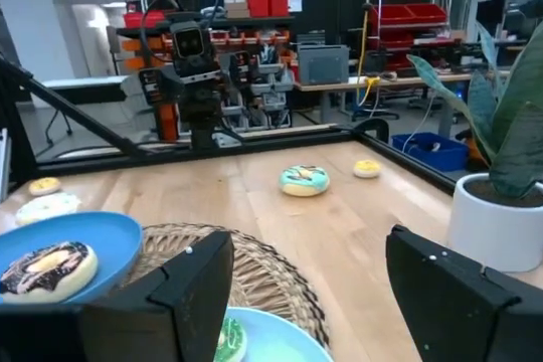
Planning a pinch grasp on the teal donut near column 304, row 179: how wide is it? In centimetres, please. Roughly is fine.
8 centimetres.

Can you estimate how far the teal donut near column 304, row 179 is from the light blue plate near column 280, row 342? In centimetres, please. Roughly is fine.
30 centimetres.

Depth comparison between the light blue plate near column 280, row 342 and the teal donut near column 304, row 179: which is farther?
The teal donut.

